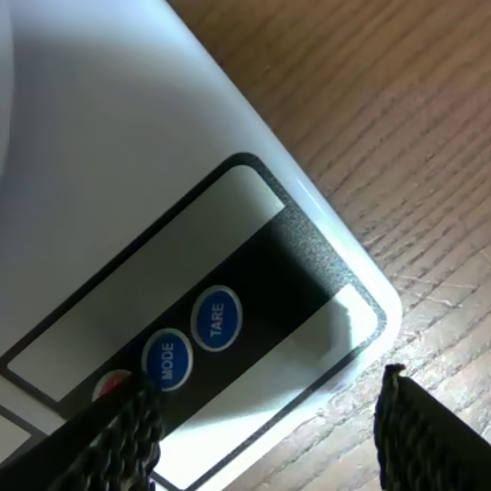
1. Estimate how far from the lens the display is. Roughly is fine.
Approximately 9 centimetres.
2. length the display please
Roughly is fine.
Around 6 centimetres, longest side.
